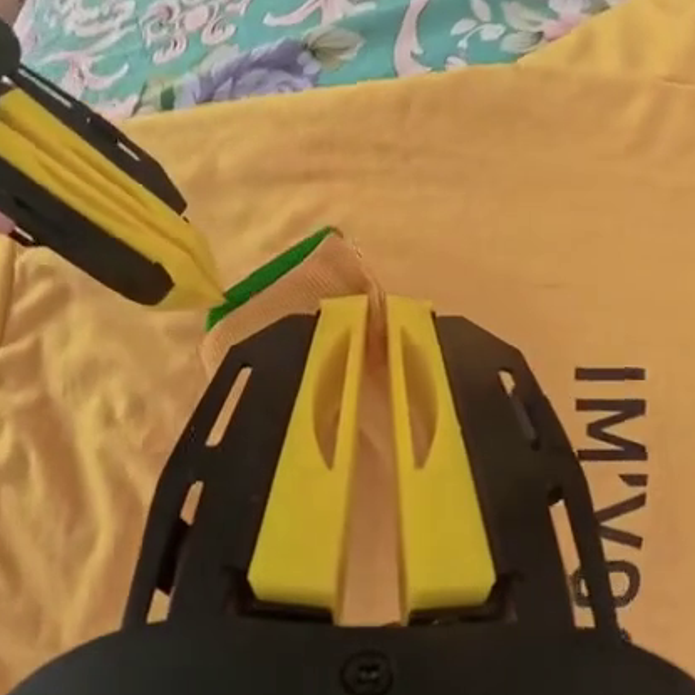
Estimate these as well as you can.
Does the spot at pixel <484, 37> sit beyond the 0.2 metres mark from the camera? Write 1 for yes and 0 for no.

1

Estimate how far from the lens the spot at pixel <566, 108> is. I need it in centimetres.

21.1 centimetres

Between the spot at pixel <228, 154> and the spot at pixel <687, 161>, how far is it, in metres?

0.257 metres

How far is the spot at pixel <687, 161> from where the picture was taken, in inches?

7.7 inches

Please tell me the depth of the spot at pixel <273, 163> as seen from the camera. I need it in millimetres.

247 millimetres

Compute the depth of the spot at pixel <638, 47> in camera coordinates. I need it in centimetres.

20.1 centimetres

